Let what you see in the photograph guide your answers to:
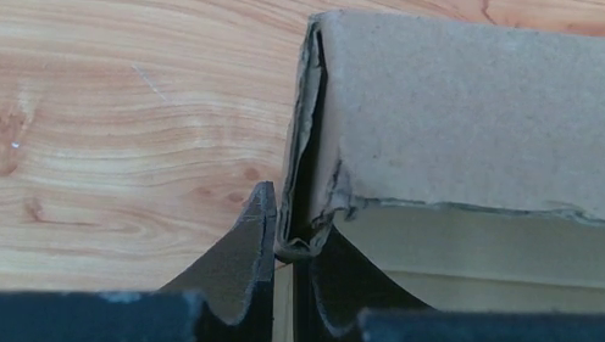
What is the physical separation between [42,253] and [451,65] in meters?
0.15

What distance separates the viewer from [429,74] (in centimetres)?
8.5

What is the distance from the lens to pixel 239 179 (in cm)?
19.7

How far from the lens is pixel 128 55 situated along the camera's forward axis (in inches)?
8.06

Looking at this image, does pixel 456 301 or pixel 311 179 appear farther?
pixel 456 301

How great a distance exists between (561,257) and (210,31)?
15.7 cm

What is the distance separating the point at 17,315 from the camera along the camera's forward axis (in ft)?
0.11

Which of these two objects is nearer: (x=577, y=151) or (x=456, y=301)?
(x=577, y=151)

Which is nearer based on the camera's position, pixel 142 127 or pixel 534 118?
pixel 534 118

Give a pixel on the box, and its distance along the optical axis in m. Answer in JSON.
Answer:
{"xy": [544, 129], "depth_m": 0.083}

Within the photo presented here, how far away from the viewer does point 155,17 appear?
0.692ft

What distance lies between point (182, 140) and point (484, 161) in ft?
0.46

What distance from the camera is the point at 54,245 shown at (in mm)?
182

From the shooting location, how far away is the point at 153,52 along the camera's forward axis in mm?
206

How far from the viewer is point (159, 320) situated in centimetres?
3.2

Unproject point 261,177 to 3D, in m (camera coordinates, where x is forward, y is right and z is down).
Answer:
(0.198, -0.015, 0.002)

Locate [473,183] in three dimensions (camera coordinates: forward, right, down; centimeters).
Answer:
(7.8, 2.5, 0.2)

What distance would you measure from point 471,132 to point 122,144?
14.6 centimetres
